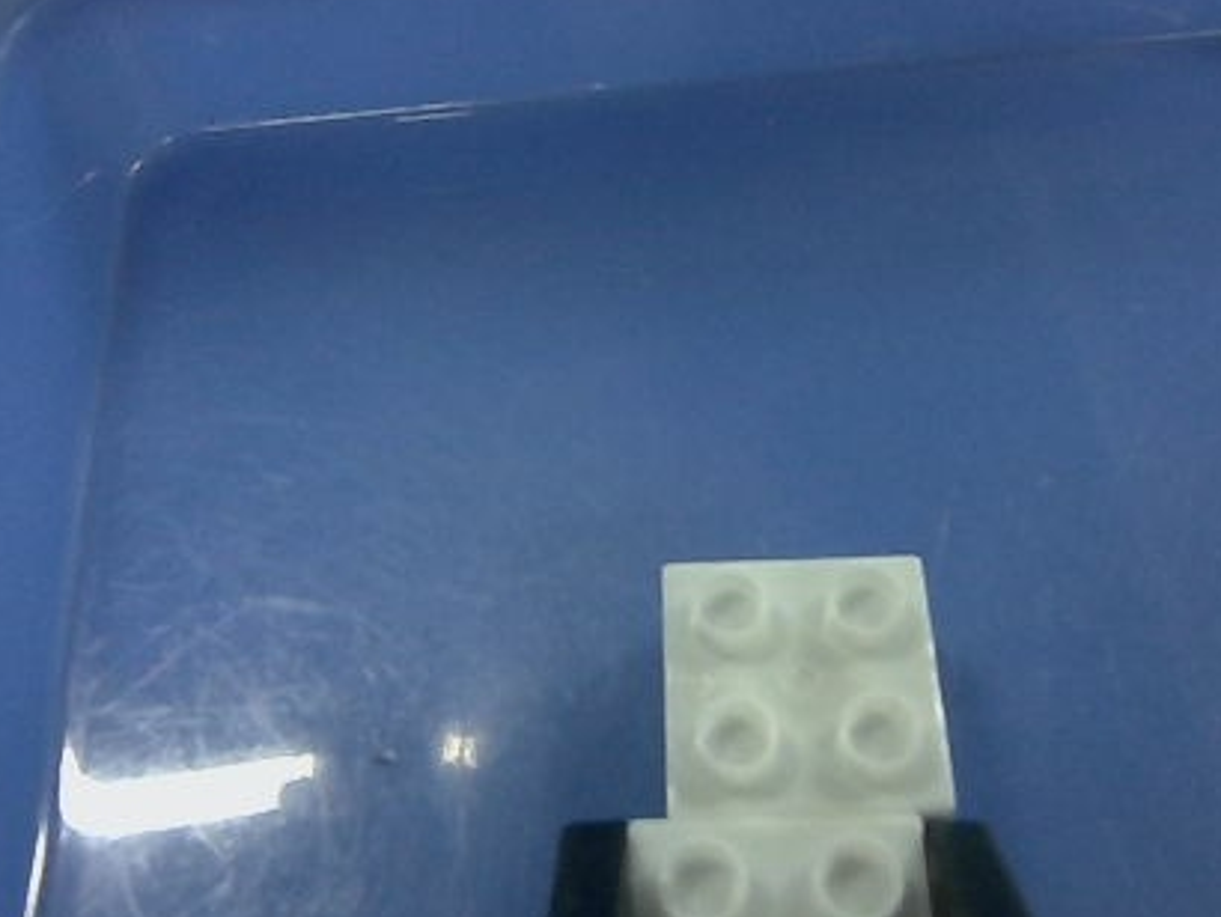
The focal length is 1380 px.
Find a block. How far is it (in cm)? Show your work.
Location: (802, 671)
Edge pixels: (665, 693), (935, 685)
Span in pixels = sqrt((935 - 665)^2 + (693 - 685)^2) = 270 px
Actual span ≈ 3.2 cm
Depth = focal length * actual span / span in pixels = 1380 * 3.2 / 270 = 16.4 cm
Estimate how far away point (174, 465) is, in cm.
20.4
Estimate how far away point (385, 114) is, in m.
0.24
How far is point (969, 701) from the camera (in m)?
0.18
